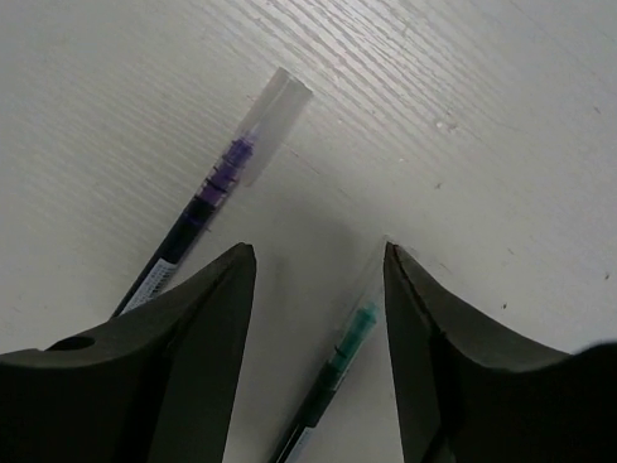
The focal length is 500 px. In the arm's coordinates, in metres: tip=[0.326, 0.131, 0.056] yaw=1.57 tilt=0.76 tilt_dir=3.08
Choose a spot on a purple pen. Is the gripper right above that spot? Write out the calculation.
Purple pen: at (261, 131)
Going straight down, the gripper lands at: (317, 229)
Error right in the picture ≈ -0.021 m
Error up in the picture ≈ 0.038 m
Picture right, in the arm's axes = (cos(yaw), sin(yaw)) = (cos(1.57), sin(1.57)) = (0.001, 1.000)
Picture up, in the arm's axes = (-sin(yaw), cos(yaw)) = (-1.000, 0.001)
Move = error right · picture right + error up · picture up = -0.021 · (0.001, 1.000) + 0.038 · (-1.000, 0.001) = (-0.038, -0.021) m
Target = tip + move = (0.326, 0.131) + (-0.038, -0.021) = (0.288, 0.110) m
Distance to move = √((-0.038)² + (-0.021)²) = 0.043 m
Lined up (within 0.02 m)? 0.043 ≥ 0.02, so no
